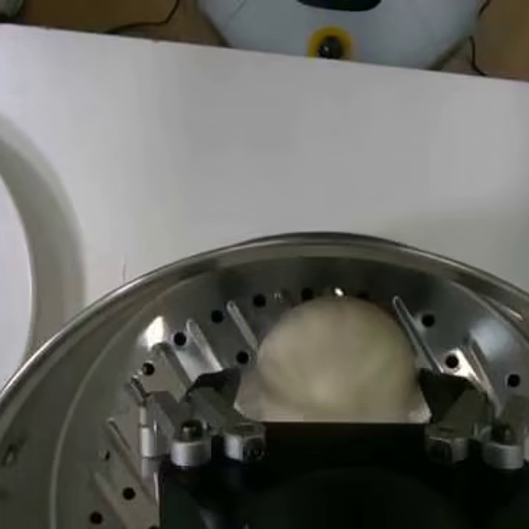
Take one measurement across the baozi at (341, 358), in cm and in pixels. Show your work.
True size: about 7.2 cm
Edges: (256, 358), (417, 358)
Size in the image = 417 - 256 = 161 px
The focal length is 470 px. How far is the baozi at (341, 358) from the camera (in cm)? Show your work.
Distance = focal length * true size / size in the image = 470 * 7.2 / 161 = 21.0 cm
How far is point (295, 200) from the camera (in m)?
0.38
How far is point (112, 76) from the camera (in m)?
0.38
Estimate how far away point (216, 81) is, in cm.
37.5
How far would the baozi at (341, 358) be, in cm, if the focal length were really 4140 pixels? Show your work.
Distance = focal length * true size / size in the image = 4140 * 7.2 / 161 = 185.1 cm
